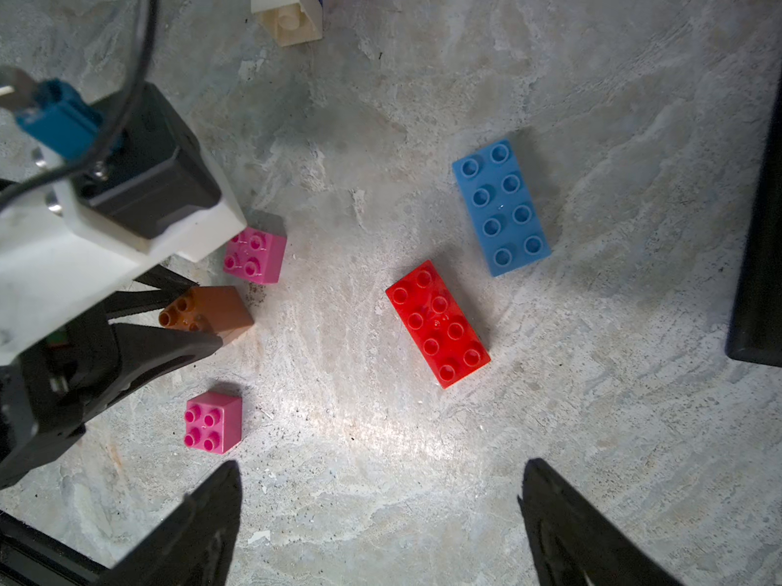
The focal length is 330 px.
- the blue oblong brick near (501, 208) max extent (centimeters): 6.2
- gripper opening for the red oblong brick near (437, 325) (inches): 1.2
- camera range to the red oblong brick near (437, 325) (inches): 7.3
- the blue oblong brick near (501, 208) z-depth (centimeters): 17.3
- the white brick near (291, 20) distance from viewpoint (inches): 7.7
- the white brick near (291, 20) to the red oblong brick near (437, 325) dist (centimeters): 18.9
